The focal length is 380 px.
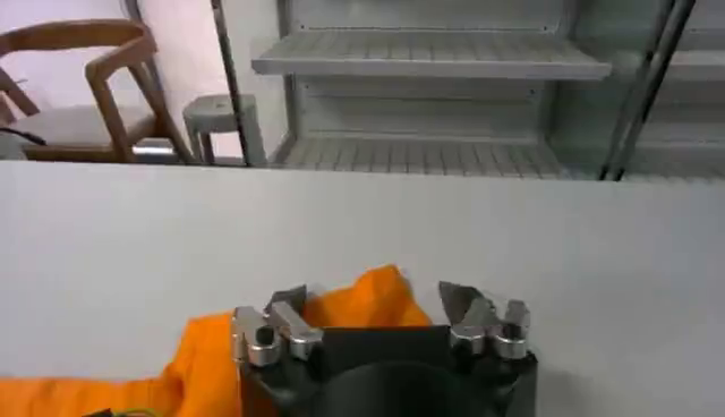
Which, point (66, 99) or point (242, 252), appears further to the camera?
point (66, 99)

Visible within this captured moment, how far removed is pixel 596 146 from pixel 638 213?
0.847m

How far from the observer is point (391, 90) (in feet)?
4.311

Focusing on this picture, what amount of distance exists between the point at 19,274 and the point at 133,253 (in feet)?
0.220

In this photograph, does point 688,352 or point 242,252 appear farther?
point 242,252

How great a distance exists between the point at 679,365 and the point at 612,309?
0.038 m

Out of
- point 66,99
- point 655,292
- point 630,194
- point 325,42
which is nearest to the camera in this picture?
point 655,292

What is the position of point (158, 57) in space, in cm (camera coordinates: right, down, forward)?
(-90.5, -68.6, 161.1)

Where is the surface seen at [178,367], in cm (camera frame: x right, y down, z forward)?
(-9.3, 7.5, 18.4)

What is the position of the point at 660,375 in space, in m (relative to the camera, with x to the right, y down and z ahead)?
(0.141, 0.076, 0.178)

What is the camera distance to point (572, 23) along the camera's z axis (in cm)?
113.9

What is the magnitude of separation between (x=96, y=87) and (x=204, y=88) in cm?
62.9

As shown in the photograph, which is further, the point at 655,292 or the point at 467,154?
the point at 467,154

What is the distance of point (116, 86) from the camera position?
164.6 centimetres

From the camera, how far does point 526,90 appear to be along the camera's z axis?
1260 millimetres

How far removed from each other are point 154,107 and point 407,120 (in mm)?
916

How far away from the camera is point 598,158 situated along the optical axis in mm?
994

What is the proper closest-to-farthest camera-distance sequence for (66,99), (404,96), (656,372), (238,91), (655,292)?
(656,372) → (655,292) → (238,91) → (404,96) → (66,99)

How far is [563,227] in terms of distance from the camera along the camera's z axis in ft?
0.903

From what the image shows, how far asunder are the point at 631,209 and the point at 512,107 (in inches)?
43.87

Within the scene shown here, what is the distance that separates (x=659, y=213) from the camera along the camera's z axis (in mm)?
287

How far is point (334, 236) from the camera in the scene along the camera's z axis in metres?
0.270

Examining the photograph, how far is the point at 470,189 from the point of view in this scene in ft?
1.049
